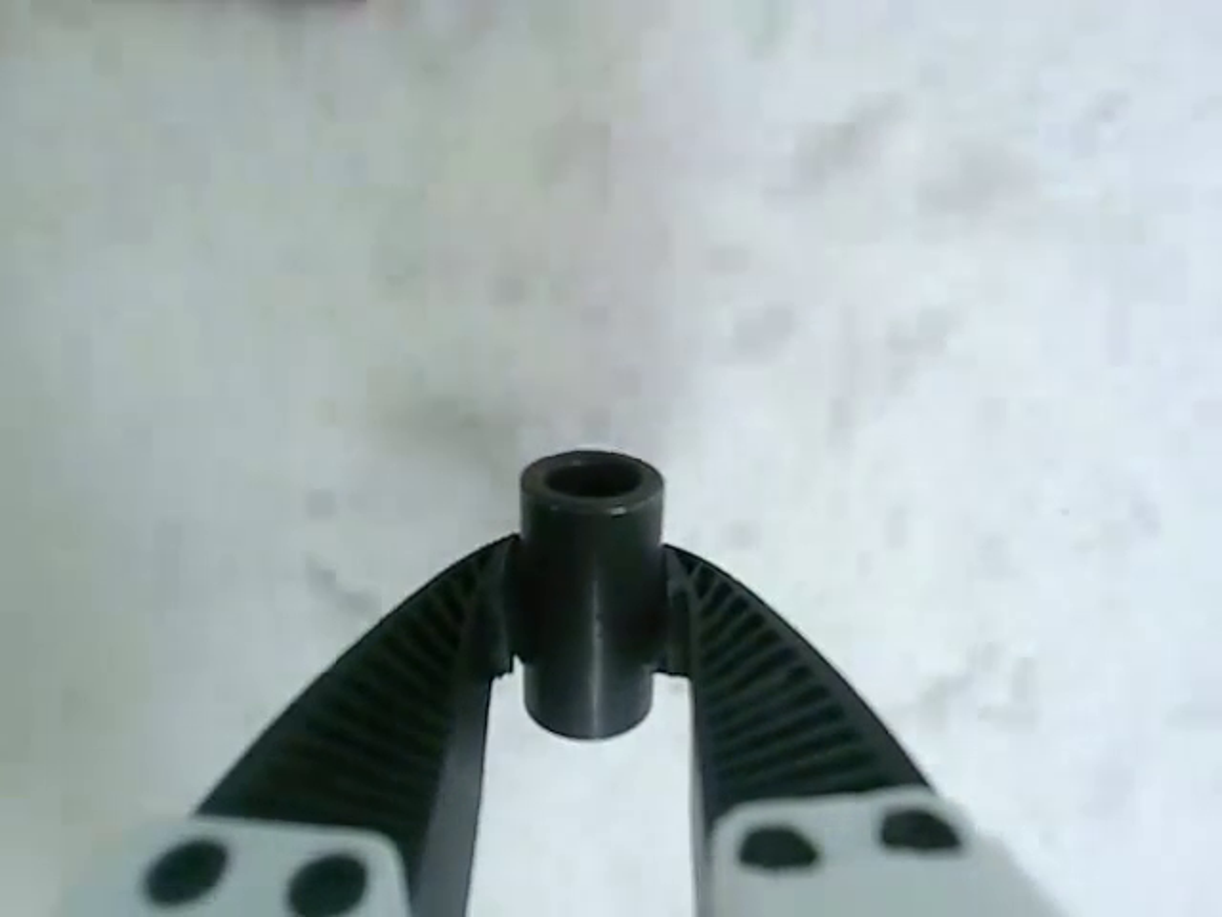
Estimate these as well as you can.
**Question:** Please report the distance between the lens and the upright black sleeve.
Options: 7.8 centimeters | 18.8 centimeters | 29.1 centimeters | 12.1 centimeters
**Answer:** 12.1 centimeters

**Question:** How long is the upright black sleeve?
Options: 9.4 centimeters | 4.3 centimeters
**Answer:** 4.3 centimeters

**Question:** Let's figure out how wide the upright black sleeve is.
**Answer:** 2.4 centimeters

